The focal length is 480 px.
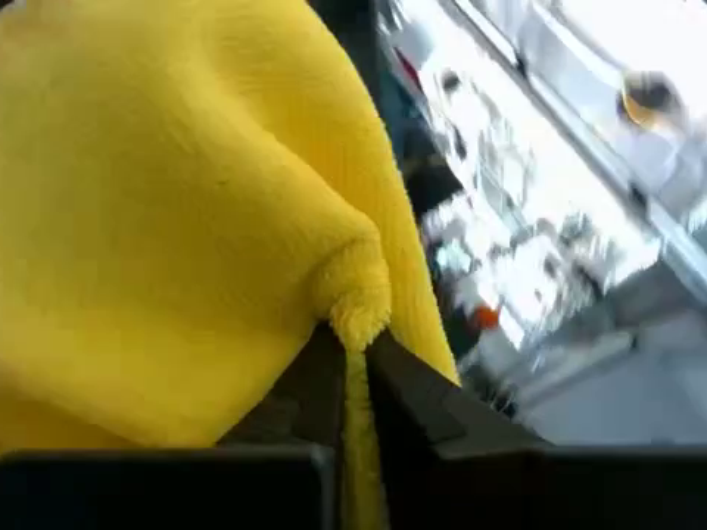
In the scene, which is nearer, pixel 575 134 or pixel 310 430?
pixel 310 430

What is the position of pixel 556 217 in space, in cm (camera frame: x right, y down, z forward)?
(153.5, -36.5, 383.4)

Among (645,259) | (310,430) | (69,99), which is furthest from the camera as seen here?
(645,259)

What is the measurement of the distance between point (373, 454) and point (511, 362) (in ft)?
13.407

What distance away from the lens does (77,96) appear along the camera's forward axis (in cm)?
10.4

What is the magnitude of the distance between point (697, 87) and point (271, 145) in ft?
12.697

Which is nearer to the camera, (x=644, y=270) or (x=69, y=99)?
(x=69, y=99)

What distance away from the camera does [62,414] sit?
98 mm

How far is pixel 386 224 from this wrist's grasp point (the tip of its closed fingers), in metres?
0.030

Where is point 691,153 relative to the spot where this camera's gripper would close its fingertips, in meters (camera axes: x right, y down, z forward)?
(2.183, -0.741, 3.220)

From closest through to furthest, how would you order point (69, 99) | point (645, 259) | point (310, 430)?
1. point (310, 430)
2. point (69, 99)
3. point (645, 259)

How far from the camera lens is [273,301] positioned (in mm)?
109

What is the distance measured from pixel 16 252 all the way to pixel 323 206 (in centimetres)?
7.2

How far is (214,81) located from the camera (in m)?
0.110

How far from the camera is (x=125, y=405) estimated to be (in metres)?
0.100

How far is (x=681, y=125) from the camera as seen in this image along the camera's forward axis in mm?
3317

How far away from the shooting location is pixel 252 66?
0.379 ft

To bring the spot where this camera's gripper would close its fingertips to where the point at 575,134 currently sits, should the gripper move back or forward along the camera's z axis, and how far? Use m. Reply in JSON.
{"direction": "forward", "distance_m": 3.602}

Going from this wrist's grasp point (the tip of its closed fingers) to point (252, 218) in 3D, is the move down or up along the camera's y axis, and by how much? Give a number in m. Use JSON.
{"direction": "up", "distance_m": 0.030}

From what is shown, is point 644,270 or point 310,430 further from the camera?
point 644,270

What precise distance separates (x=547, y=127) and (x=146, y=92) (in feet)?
13.723

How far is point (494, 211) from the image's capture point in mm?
4044

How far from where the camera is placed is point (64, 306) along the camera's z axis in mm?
104

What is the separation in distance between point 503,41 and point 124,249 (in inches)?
172.15

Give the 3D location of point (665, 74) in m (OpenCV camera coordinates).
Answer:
(1.983, -1.222, 3.270)

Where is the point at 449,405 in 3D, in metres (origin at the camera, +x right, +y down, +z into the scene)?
(0.013, 0.020, 0.070)
